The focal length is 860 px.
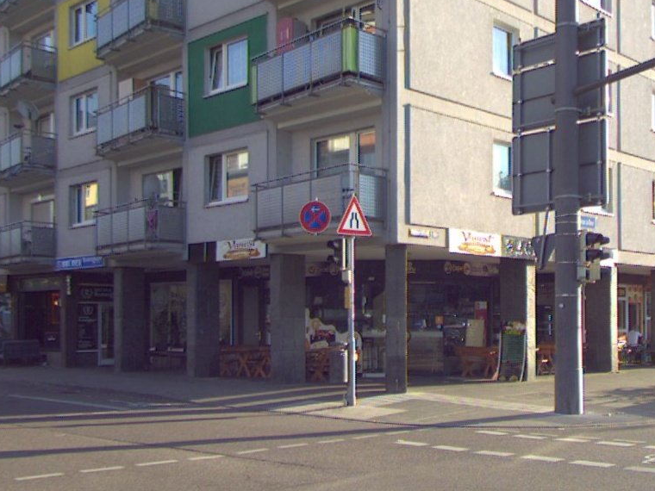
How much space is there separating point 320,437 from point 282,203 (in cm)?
824

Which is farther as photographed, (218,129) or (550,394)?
(218,129)

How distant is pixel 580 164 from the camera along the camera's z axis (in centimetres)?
1518

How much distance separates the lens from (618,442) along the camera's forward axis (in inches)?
431

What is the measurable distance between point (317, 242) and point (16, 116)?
17062 mm

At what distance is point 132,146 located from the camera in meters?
24.7

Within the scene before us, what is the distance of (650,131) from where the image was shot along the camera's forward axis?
2611cm

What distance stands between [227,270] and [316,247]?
7425 mm

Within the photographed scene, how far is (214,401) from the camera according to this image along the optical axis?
17.9 metres

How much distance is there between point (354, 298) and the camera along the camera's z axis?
2507cm

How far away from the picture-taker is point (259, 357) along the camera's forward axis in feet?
80.8

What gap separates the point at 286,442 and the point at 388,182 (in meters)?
7.94

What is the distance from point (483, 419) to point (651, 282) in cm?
1950

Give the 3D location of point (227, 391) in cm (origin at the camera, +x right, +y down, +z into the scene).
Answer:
(-225, 317, 1922)

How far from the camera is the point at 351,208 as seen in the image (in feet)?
54.1

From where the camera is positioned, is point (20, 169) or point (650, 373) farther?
point (20, 169)

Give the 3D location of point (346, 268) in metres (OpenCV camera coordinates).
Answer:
(0.55, 0.61, 23.29)

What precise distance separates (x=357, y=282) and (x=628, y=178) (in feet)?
28.9

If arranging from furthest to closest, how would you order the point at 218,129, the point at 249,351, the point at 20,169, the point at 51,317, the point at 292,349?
1. the point at 51,317
2. the point at 20,169
3. the point at 249,351
4. the point at 218,129
5. the point at 292,349

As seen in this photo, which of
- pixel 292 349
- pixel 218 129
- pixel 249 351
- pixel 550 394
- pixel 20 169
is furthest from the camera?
pixel 20 169

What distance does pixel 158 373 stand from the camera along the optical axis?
24.4 metres

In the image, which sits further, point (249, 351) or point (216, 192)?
point (249, 351)

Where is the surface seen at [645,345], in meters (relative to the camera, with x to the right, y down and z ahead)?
(10.89, 3.30, 28.52)
